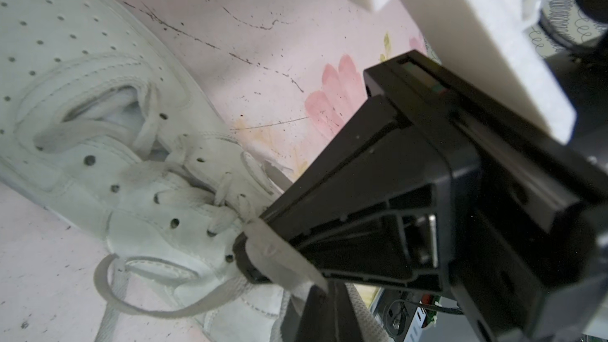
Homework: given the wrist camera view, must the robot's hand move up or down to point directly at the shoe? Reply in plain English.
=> Go up.
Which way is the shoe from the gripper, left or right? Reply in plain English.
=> It's left for the shoe.
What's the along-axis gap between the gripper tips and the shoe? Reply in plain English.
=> Roughly 3.8 cm.
